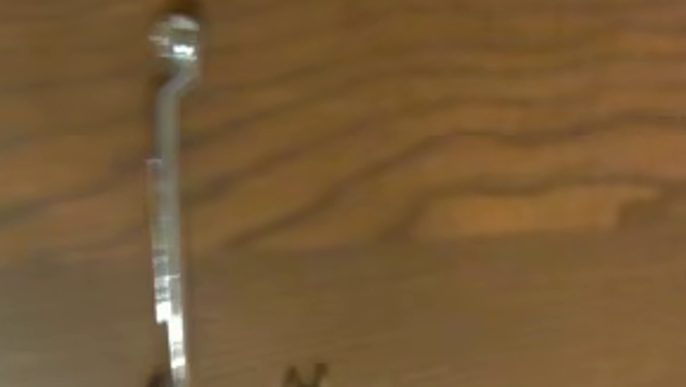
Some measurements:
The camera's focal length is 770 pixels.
the spot at pixel <454, 48> distance from viewpoint: 33.4 centimetres
measured depth of the spot at pixel <259, 17>: 30.0 centimetres
depth at the spot at pixel <89, 148>: 27.7 centimetres
